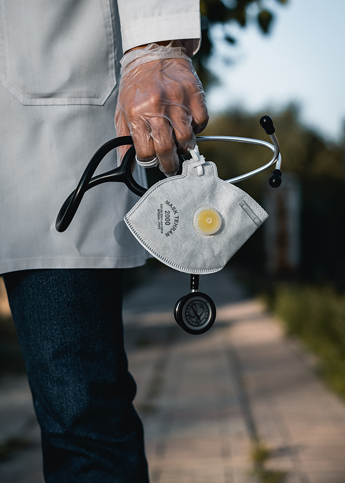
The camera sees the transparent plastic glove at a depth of 33.0 inches.
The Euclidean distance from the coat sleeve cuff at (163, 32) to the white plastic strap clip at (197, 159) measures 5.7 inches.
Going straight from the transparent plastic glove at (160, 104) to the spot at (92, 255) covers 8.0 inches.
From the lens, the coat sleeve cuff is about 34.3 inches away.
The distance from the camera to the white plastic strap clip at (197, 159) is 33.7 inches.
